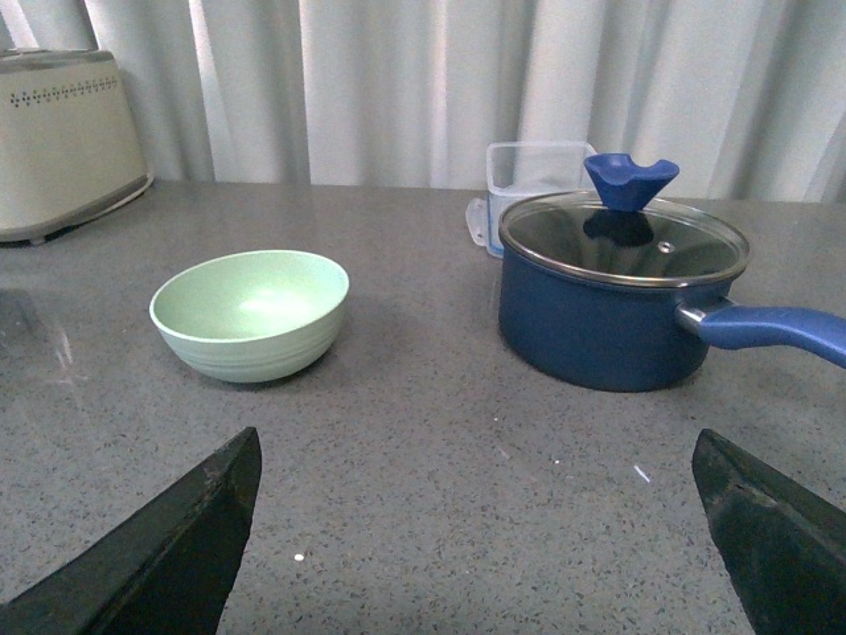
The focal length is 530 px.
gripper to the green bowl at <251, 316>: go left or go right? Left
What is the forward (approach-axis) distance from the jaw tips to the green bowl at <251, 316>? 29.8 cm
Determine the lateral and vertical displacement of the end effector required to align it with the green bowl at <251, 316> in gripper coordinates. Left by 14.9 cm, then down by 14.0 cm
